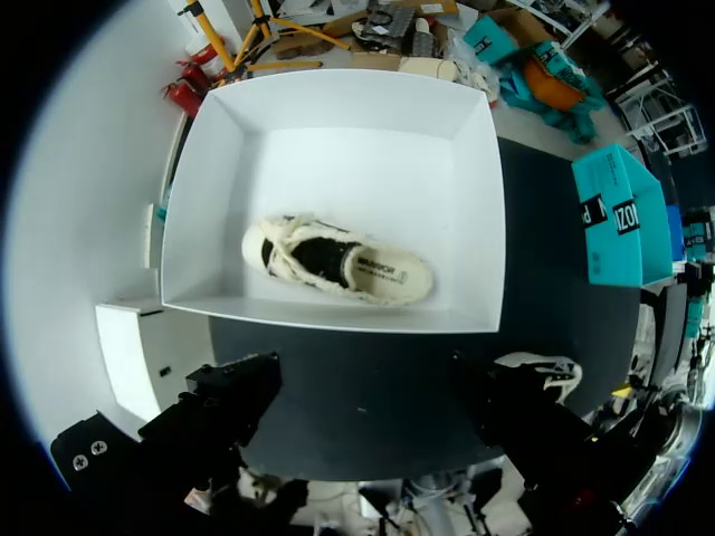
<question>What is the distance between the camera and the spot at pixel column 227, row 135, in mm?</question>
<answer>284 mm</answer>
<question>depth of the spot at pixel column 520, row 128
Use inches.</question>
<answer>41.8 in</answer>
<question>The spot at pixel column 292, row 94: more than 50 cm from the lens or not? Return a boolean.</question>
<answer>false</answer>
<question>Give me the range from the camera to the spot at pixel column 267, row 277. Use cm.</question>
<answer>34.2 cm</answer>
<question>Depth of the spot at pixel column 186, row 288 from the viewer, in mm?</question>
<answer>248 mm</answer>
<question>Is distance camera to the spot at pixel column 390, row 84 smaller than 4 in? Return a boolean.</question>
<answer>false</answer>
